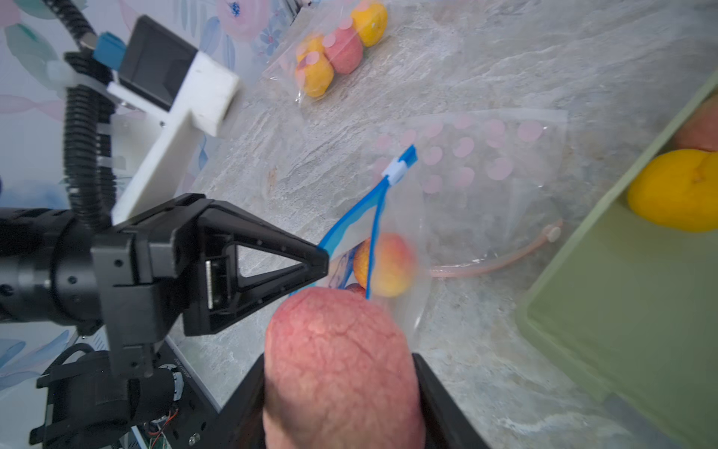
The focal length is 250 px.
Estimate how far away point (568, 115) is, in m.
0.310
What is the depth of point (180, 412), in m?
0.362
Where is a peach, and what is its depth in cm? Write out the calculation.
Pixel: (337, 350)
Opposite edges: (264, 366), (414, 366)
Size in pixels = 414 - 264 = 150 px
True size: about 4.7 cm
Depth = focal length * true size / size in pixels = 250 * 4.7 / 150 = 7.8 cm
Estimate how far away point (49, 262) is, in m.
0.119
